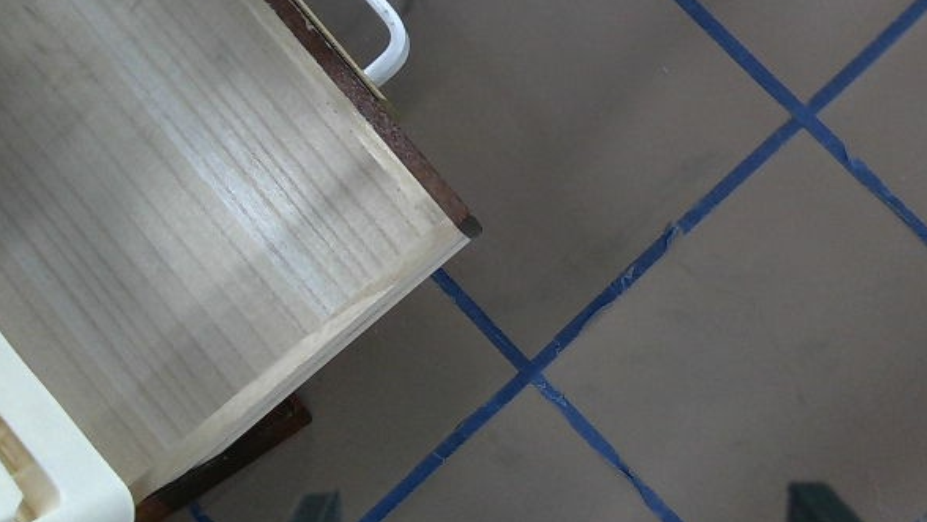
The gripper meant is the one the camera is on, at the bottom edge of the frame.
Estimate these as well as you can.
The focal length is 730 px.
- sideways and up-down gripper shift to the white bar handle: 7 centimetres to the left and 12 centimetres up
